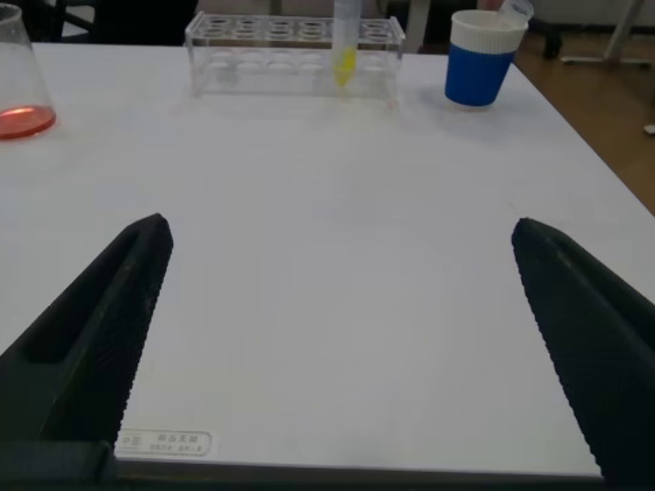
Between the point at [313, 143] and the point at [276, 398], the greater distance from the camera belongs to the point at [313, 143].
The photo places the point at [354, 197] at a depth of 15.1 inches.
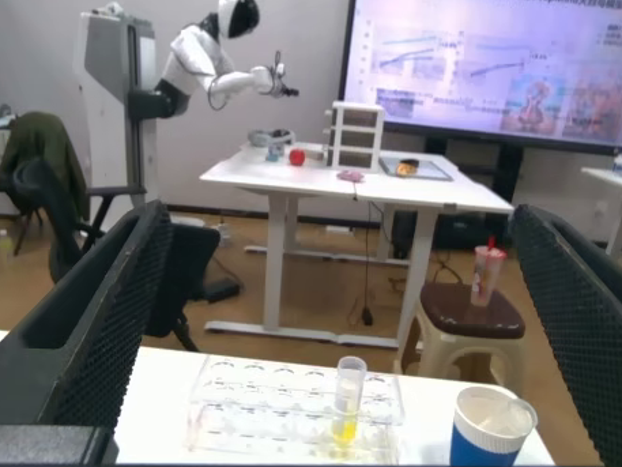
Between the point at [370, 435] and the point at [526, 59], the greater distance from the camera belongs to the point at [526, 59].
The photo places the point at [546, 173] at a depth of 127.1 inches.
